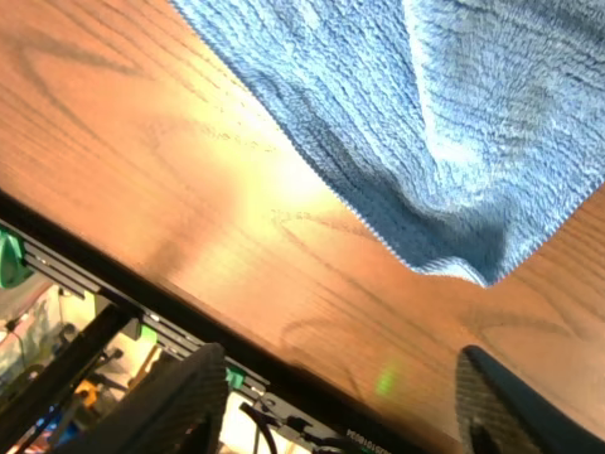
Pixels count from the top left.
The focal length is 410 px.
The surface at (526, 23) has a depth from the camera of 14.0 cm.
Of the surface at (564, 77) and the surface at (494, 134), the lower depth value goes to the surface at (564, 77).
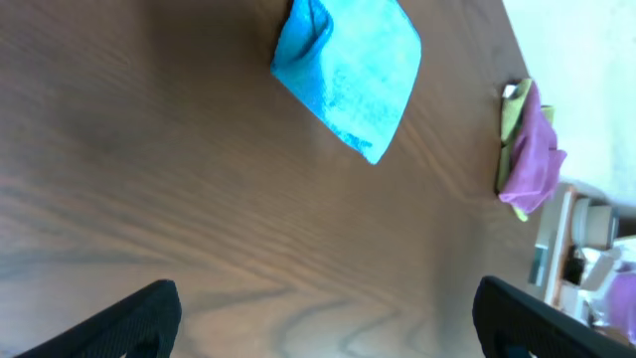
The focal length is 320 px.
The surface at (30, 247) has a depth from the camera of 15.8 cm.
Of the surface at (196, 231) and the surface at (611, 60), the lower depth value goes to the surface at (196, 231).
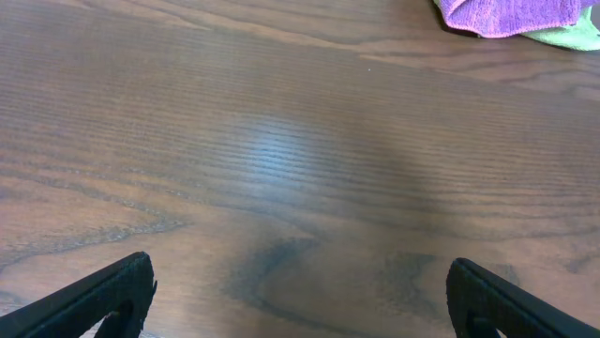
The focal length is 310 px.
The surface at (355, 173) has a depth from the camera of 22.1 cm.
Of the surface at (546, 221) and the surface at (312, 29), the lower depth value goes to the surface at (546, 221).
